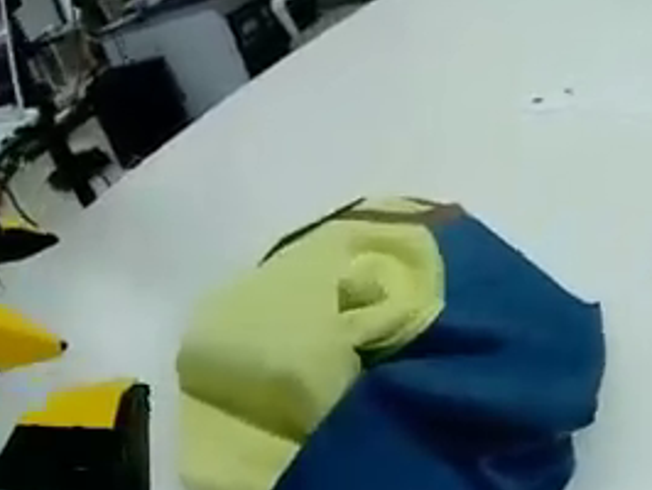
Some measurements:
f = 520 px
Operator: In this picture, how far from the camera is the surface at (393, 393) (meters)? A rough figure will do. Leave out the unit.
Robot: 0.20
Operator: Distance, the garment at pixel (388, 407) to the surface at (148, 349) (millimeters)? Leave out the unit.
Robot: 237
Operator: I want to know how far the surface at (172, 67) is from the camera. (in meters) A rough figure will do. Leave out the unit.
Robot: 2.35
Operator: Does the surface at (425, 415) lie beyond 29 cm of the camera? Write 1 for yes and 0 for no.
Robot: 0
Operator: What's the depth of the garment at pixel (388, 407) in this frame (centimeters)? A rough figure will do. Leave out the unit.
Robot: 20
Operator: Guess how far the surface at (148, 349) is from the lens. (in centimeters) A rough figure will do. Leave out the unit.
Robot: 37
